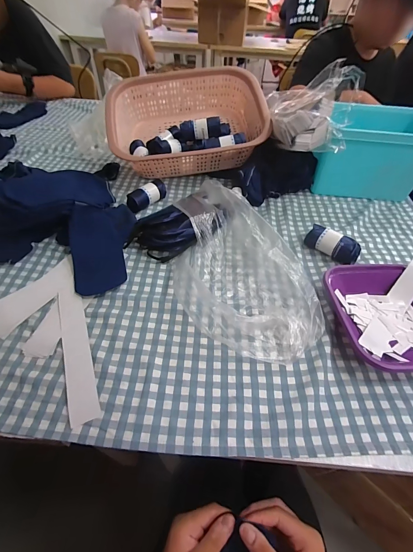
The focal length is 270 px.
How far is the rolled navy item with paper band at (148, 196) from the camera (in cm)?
59.9
